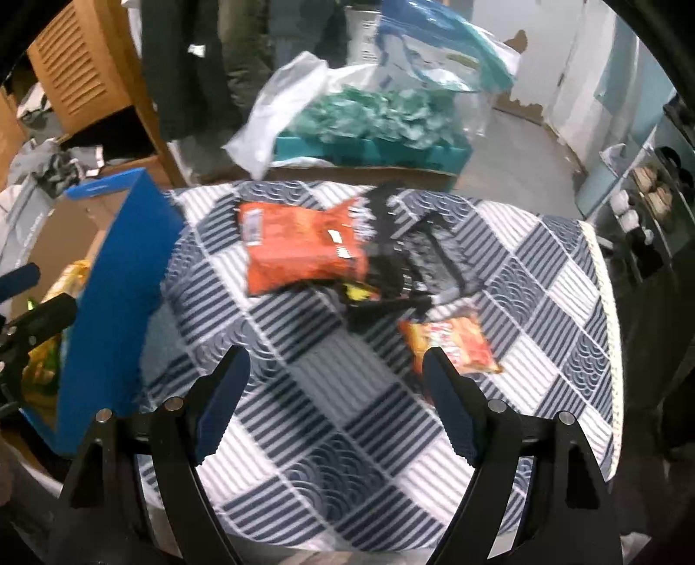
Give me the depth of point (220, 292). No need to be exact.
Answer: About 0.27 m.
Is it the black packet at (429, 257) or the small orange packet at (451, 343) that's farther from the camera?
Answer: The black packet.
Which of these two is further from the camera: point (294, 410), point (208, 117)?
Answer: Point (208, 117).
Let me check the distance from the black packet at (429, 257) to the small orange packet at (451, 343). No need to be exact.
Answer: About 0.10 m.
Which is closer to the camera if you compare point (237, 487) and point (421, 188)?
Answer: Point (237, 487).
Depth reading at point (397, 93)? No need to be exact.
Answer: About 0.36 m.
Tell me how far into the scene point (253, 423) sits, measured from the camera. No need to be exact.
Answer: About 0.22 m.
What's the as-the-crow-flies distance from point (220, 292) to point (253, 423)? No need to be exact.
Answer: About 0.14 m.
